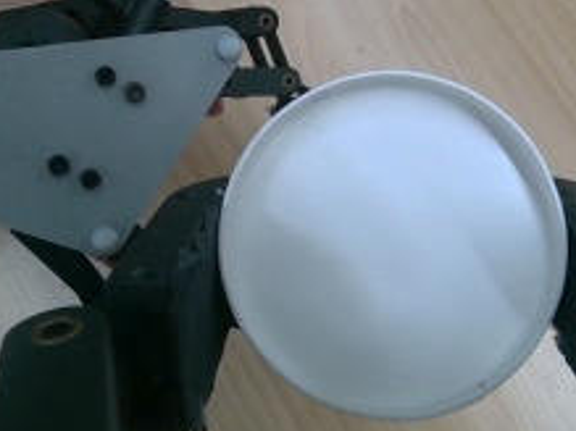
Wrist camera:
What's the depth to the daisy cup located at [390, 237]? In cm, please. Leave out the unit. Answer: 8.9
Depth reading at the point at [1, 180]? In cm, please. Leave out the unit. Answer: 13.1
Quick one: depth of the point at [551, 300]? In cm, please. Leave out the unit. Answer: 8.5
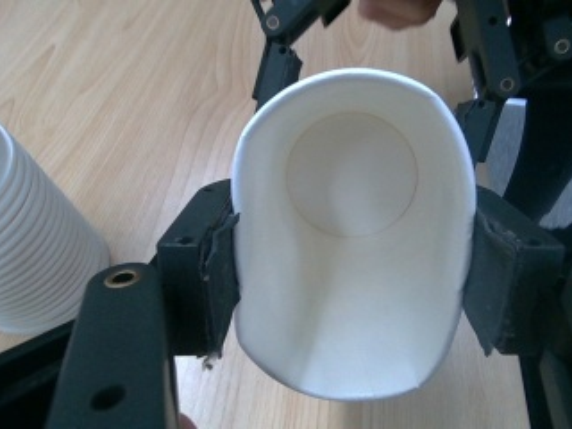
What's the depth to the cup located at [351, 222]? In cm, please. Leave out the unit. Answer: 14.6
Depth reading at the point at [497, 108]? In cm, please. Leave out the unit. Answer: 14.7
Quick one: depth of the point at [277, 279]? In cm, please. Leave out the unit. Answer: 11.7
